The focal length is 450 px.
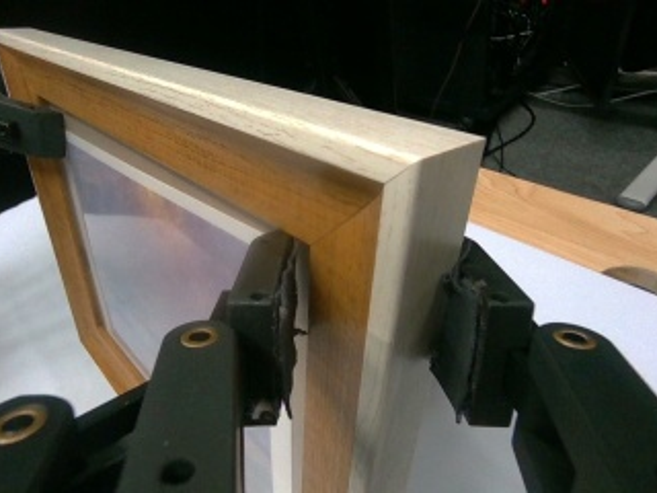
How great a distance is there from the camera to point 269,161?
0.095 meters

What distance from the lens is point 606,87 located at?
1454 mm

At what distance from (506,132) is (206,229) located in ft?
5.724

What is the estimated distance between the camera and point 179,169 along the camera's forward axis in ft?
0.465

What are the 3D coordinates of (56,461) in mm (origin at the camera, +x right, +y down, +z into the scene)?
(-31, 24, 50)

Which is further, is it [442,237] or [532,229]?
[532,229]

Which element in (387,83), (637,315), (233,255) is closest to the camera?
(233,255)

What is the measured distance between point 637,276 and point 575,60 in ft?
5.766

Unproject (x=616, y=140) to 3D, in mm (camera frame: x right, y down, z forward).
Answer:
(966, -355, 1514)

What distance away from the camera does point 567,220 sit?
14.55 inches

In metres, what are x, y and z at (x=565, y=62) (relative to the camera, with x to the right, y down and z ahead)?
(0.985, -0.765, 1.872)

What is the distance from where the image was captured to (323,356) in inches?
3.69

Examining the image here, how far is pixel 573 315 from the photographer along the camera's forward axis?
276mm

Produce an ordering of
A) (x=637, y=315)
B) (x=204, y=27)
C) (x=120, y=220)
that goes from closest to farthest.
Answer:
(x=120, y=220), (x=637, y=315), (x=204, y=27)

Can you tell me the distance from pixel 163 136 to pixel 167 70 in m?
0.021

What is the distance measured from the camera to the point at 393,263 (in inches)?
2.91

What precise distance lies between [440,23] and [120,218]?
1398 mm

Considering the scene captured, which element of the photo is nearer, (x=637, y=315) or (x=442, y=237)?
(x=442, y=237)

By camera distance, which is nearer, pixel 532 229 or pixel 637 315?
pixel 637 315

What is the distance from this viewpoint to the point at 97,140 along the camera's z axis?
7.41 inches

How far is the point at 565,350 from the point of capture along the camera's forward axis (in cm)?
6.4

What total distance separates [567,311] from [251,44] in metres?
1.379

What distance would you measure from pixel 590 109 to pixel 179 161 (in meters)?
1.923
